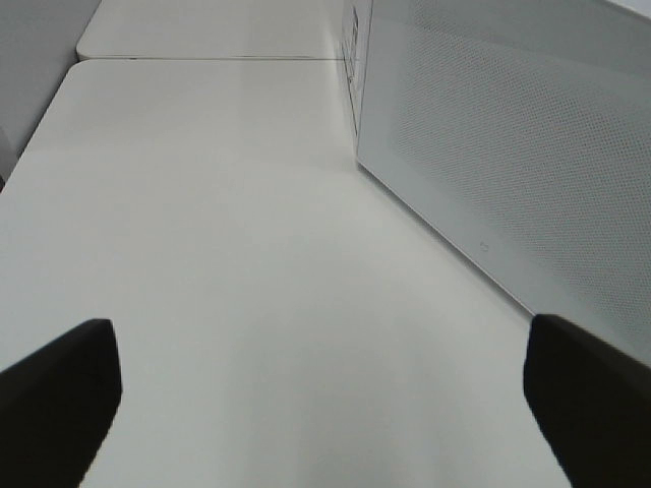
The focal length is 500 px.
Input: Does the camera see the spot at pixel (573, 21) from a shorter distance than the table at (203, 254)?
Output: Yes
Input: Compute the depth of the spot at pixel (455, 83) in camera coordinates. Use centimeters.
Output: 33.6 cm
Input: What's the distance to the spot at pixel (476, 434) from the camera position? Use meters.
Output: 0.308 m
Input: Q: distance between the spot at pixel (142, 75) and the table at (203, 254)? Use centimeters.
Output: 30.7 cm
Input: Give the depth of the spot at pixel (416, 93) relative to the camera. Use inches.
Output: 14.6 in
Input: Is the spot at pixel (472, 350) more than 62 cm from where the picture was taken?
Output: No
